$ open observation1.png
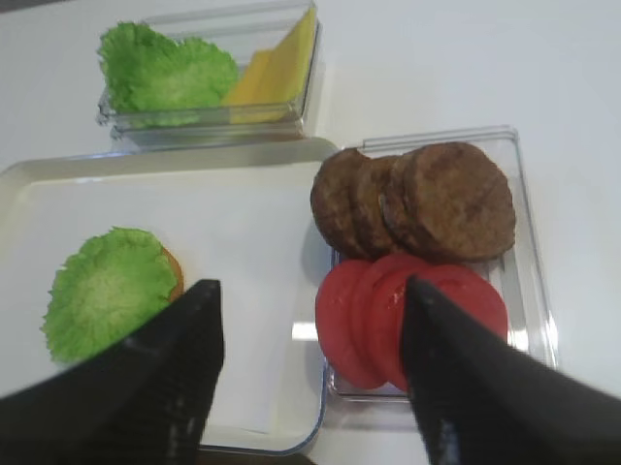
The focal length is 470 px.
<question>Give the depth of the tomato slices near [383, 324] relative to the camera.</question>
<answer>30.1 cm or so.</answer>
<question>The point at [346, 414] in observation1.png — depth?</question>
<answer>The depth is 32.5 cm.</answer>
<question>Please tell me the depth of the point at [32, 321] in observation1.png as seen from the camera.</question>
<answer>That's 42.1 cm.</answer>
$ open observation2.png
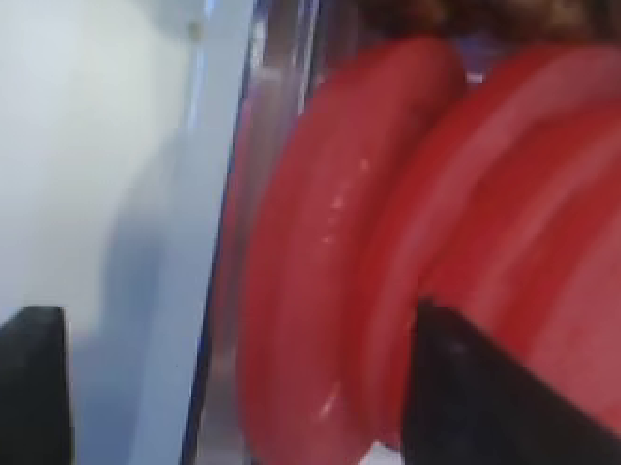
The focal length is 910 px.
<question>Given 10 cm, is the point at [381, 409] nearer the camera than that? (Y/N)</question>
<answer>N</answer>
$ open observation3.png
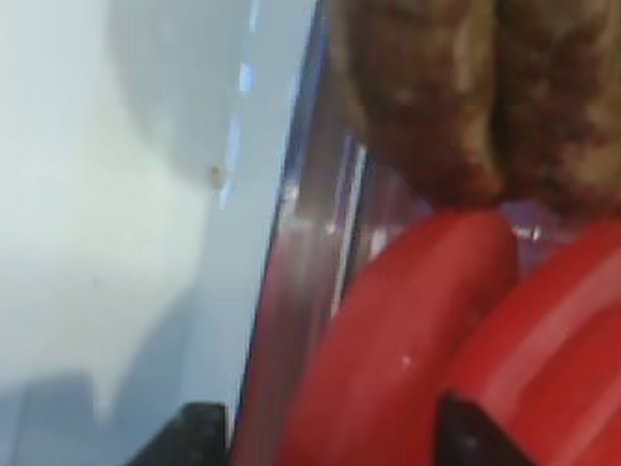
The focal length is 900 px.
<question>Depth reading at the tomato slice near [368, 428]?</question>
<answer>I'd say 11.5 cm.</answer>
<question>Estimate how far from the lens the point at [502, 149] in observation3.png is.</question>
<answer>Around 12.4 cm.</answer>
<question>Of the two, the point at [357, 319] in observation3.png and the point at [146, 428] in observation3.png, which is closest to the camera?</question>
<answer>It's the point at [357, 319] in observation3.png.</answer>
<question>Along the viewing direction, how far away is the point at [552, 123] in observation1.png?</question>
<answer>Roughly 39.8 cm from the viewpoint.</answer>
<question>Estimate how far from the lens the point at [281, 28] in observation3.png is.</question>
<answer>About 16.3 cm.</answer>
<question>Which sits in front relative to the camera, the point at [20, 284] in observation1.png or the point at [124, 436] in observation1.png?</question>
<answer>The point at [124, 436] in observation1.png, it seems.</answer>
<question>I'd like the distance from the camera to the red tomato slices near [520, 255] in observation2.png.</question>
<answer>Looks like 15.2 cm.</answer>
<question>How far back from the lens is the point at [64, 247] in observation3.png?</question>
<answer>Close to 16.2 cm.</answer>
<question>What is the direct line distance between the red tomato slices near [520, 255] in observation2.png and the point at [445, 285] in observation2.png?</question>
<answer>Roughly 1.3 cm.</answer>
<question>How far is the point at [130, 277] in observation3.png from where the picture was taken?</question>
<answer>Roughly 16.4 cm from the viewpoint.</answer>
